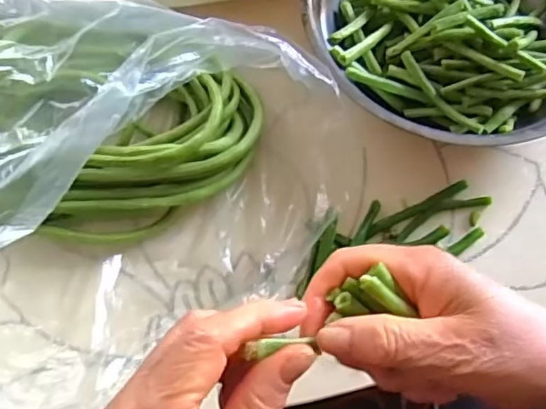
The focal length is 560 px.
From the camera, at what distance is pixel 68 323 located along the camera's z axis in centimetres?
38.1

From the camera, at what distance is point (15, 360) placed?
1.220 ft

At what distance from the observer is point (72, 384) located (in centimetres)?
35.2

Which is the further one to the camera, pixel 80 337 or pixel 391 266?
pixel 80 337

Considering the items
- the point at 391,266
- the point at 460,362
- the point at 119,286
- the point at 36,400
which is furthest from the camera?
the point at 119,286

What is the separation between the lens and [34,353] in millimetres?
373

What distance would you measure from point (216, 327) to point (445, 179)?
0.221 m

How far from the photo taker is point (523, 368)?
8.82 inches

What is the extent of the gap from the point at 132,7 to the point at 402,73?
0.186 m

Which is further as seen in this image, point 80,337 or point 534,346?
point 80,337

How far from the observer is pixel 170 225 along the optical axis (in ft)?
1.304

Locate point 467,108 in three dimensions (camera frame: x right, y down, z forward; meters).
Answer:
(0.136, -0.067, 0.375)

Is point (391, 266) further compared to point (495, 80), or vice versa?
point (495, 80)

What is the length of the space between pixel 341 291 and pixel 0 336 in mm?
241

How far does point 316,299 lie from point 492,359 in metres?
0.081

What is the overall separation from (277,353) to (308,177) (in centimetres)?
18.2

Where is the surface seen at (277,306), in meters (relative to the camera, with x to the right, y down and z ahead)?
(0.003, 0.043, 0.244)

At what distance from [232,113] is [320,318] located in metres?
0.179

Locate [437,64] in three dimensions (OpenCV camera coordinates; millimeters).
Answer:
(116, -99, 380)

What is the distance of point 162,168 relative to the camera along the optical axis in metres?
0.359

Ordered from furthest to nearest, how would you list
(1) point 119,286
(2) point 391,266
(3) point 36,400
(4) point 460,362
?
(1) point 119,286, (3) point 36,400, (2) point 391,266, (4) point 460,362

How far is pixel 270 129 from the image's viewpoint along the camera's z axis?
40.8 cm

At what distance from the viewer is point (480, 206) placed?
37.4cm
